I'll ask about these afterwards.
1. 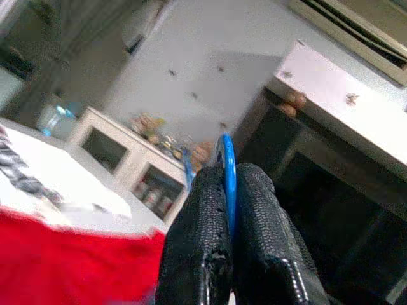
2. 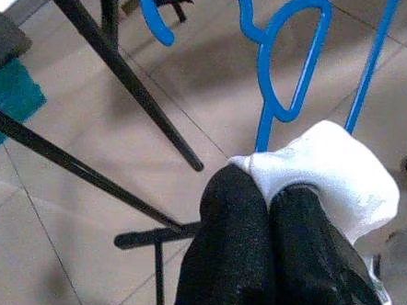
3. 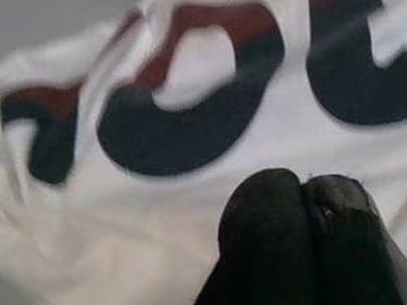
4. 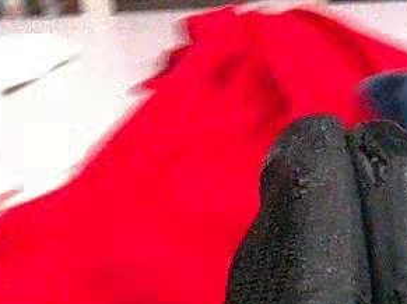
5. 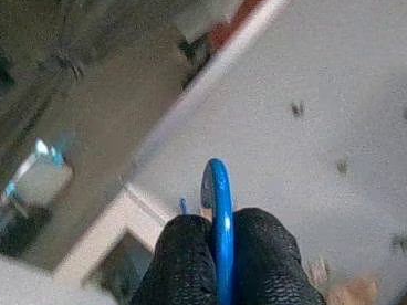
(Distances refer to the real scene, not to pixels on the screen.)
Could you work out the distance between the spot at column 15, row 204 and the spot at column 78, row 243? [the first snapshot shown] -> About 15.9 cm
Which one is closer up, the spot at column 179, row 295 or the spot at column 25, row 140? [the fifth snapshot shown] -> The spot at column 179, row 295
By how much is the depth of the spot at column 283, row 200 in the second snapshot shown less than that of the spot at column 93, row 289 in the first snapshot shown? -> 30.8 cm
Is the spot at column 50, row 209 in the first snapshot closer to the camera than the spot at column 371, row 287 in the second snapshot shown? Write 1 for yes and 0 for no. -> 0
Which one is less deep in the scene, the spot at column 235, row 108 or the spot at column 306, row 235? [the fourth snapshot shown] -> The spot at column 306, row 235
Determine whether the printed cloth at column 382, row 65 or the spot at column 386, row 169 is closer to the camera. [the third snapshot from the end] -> The spot at column 386, row 169
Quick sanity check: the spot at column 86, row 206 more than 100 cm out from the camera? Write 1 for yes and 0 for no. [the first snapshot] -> 0
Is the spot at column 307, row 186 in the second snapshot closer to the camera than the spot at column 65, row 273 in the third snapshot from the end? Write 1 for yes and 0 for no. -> 1
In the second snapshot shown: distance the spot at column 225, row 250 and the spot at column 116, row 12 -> About 71.3 cm
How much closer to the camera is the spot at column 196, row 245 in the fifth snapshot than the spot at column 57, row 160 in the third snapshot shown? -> 13.4 cm
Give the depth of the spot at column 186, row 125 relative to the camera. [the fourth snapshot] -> About 39.5 cm
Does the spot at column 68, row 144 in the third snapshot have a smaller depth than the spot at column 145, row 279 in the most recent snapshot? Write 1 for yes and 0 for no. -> 0
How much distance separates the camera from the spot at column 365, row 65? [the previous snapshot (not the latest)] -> About 42.0 cm
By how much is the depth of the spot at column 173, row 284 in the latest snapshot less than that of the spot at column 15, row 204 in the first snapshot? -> 44.6 cm
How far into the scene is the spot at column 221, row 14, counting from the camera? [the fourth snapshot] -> About 52.1 cm
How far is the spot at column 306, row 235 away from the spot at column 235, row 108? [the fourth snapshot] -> About 34.4 cm
